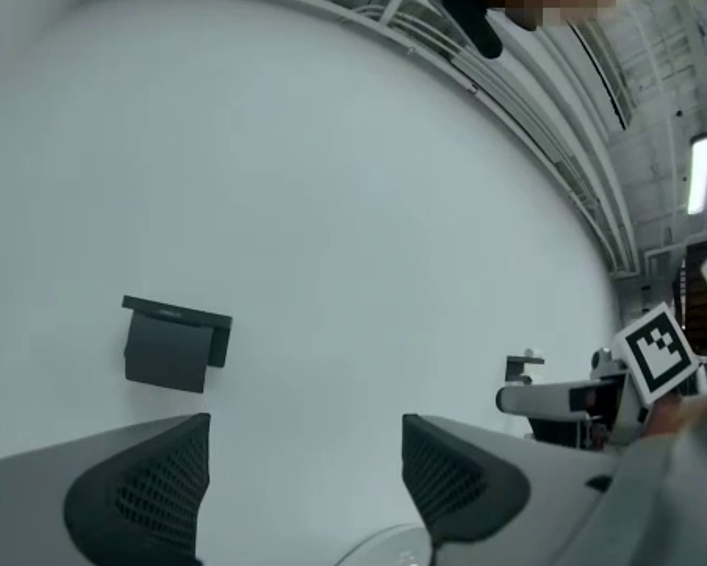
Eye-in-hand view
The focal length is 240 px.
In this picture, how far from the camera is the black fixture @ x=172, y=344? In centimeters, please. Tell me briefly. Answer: Close to 27 cm.
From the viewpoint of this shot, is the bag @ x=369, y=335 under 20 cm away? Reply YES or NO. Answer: I don't see any bag in this image.
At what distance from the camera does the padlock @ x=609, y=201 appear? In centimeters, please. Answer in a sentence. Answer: There isn't a padlock in this view.
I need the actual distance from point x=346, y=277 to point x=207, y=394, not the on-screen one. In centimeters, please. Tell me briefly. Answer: 39 cm or so.
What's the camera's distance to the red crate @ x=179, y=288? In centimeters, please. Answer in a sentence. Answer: This image doesn't seem to have a red crate in it.
